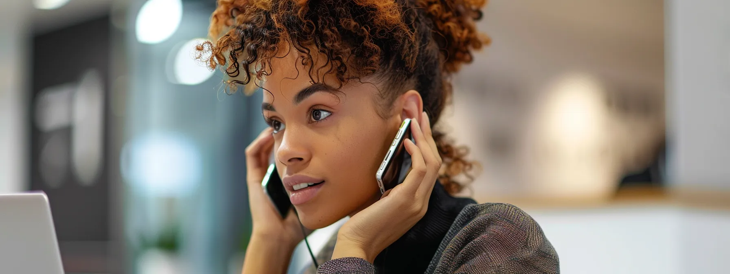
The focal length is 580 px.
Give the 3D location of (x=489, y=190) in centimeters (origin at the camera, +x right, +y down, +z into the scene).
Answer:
(66, 28, 306)

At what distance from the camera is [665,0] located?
2.78 meters

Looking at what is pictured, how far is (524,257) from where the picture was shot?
87 cm

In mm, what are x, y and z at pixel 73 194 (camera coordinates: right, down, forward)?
(-2872, 565, 5707)

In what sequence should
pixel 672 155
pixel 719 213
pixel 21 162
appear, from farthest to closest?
pixel 21 162, pixel 672 155, pixel 719 213

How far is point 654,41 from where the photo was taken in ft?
9.75

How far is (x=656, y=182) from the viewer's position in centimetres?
288

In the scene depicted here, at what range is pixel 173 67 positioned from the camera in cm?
403

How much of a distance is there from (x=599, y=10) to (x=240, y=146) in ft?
7.46

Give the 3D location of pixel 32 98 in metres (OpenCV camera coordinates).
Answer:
(-3.25, -0.38, 5.66)

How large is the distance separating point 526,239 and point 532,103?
223cm

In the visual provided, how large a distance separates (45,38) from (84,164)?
1.34 metres

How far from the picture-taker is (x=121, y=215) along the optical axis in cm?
510

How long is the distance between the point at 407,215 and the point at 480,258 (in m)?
0.16

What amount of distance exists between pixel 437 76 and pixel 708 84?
1.62m

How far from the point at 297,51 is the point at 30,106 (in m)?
5.59

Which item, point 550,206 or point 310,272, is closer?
point 310,272

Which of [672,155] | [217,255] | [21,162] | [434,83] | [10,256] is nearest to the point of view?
[10,256]

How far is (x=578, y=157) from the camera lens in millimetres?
2963

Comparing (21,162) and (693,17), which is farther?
(21,162)

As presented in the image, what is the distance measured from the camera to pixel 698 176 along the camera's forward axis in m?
2.35

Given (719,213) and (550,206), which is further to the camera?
(550,206)

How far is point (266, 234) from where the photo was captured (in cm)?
128
